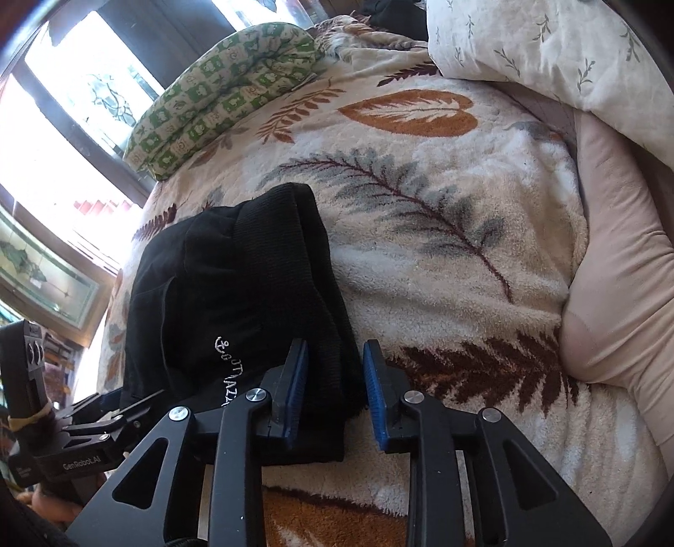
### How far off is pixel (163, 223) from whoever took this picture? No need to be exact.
The distance between the lens and pixel (163, 223) is 34cm.

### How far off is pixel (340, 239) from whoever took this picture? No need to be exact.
The distance between the lens and pixel (340, 239) is 17cm.

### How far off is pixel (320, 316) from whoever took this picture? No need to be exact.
The distance between the lens and pixel (320, 316) is 12cm.

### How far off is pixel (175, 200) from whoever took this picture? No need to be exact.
The distance between the lens and pixel (175, 200) is 36cm.

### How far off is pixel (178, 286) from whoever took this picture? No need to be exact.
The distance between the lens and pixel (178, 286) is 14cm.

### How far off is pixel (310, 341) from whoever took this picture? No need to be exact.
The distance between the lens and pixel (310, 341) is 12cm.

